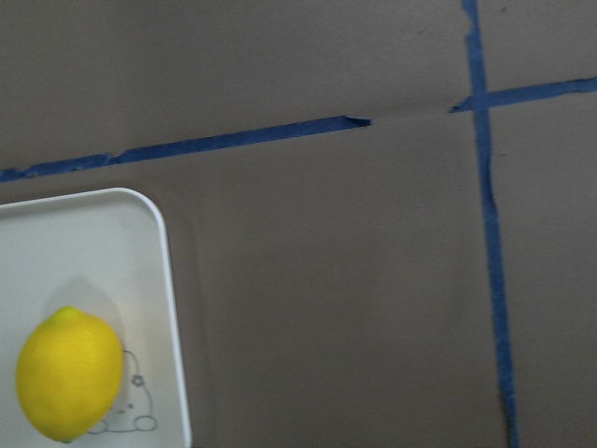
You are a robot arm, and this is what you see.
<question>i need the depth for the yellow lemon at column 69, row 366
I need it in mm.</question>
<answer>about 280 mm</answer>
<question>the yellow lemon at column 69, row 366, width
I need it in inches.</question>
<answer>about 2.7 in</answer>
